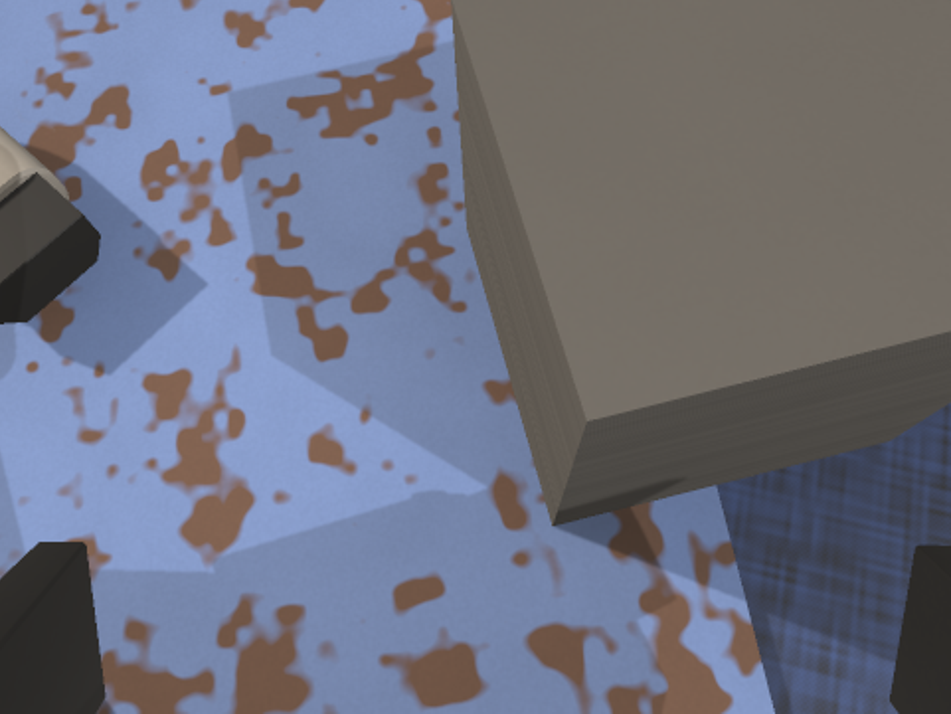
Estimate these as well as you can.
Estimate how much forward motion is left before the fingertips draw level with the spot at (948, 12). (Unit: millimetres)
roughly 24 mm
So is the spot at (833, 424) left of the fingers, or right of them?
right
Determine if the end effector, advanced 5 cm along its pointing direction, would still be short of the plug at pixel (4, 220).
yes
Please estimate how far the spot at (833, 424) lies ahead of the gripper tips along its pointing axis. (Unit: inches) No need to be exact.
roughly 1 in
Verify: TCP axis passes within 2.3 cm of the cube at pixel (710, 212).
no
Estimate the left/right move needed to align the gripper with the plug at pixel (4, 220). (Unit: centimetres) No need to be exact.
left 8 cm
